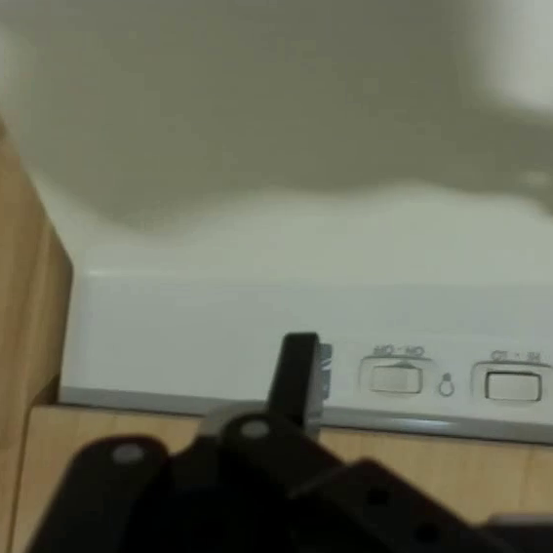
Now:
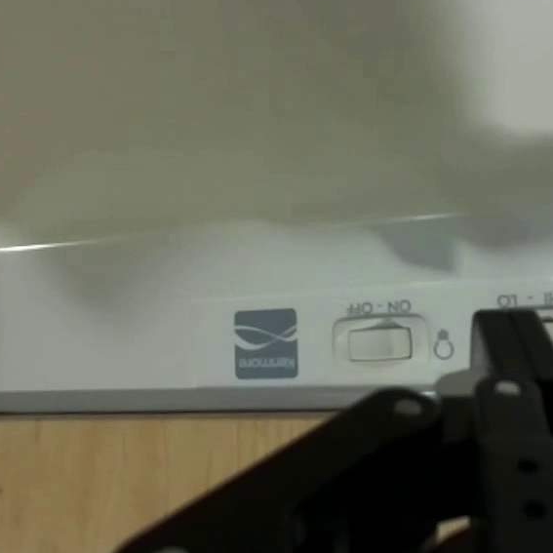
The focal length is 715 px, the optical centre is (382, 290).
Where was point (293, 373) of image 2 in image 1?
[325, 395]
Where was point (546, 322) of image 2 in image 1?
[526, 375]
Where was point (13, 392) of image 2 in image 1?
[93, 389]
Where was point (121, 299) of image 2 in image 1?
[192, 323]
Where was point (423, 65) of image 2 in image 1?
[454, 181]
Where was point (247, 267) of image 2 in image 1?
[297, 308]
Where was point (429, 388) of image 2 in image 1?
[433, 418]
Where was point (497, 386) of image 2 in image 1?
on the gripper
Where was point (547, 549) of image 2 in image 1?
on the gripper
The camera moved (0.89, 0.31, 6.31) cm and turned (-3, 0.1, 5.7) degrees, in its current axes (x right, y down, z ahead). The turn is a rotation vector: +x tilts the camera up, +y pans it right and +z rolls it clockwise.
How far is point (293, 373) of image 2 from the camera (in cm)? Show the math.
Same point in image 1: (325, 395)
Lens distortion: small
Without the rotation = (325, 395) rotated by (3, -0.1, -5.7) degrees = (333, 362)
Parallax in x = 333 - 293 = 40 px
Pixels from centre = 333 - 382 = -49 px
Depth = (focal length * move right - pixels from centre * move ahead) / parallax = (715 * 0.89 - (-49) * 6.31) / 40 = (636.35 - (-309.19)) / 40 = 945.54 / 40 = 23.6 cm
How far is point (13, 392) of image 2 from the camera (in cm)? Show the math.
Same point in image 1: (93, 389)
Lens distortion: small
Without the rotation = (93, 389) rotated by (3, -0.1, -5.7) degrees = (103, 379)
Parallax in x = 103 - 13 = 90 px
Pixels from centre = 103 - 382 = -279 px
Depth = (focal length * move right - pixels from centre * move ahead) / parallax = (715 * 0.89 - (-279) * 6.31) / 90 = (636.35 - (-1760.49)) / 90 = 2396.84 / 90 = 26.6 cm
